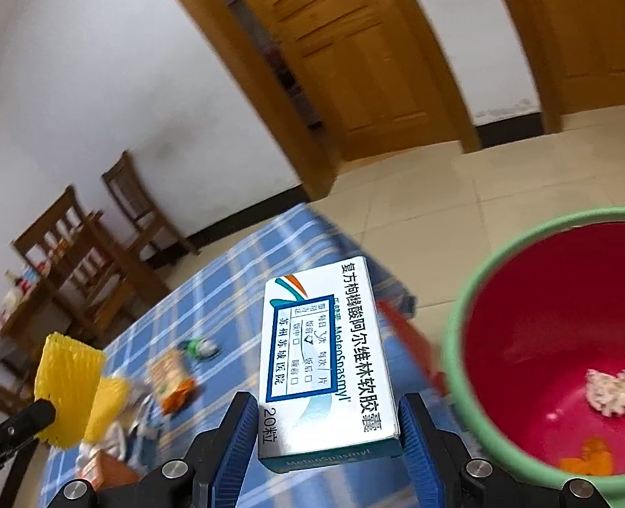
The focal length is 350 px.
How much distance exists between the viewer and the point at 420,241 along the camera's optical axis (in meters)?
1.245

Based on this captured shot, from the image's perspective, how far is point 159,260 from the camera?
264.7 cm

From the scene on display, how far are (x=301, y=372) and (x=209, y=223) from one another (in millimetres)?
2356

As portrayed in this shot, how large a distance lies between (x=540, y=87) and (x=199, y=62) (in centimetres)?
167.2

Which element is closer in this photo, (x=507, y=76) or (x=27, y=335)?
(x=27, y=335)

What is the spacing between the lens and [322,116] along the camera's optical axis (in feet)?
6.907

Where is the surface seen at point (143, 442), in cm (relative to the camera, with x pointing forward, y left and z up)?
(27.1, 16.3, -17.0)

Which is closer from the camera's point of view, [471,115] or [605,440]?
[605,440]

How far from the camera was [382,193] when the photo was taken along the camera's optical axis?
1.677 m

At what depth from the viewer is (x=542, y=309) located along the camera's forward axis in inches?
11.60

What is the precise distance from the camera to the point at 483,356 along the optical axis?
0.858ft

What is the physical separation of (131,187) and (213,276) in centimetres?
206.2

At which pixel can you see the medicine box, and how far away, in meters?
(325,359), 0.121 meters

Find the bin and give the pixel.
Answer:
[459,365]

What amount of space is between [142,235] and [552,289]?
7.275 feet

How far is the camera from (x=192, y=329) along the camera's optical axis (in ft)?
1.346

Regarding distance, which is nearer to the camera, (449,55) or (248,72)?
(449,55)

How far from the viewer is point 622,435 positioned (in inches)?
9.66

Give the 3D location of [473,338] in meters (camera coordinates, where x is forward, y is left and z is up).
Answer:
(0.253, -0.127, -0.064)
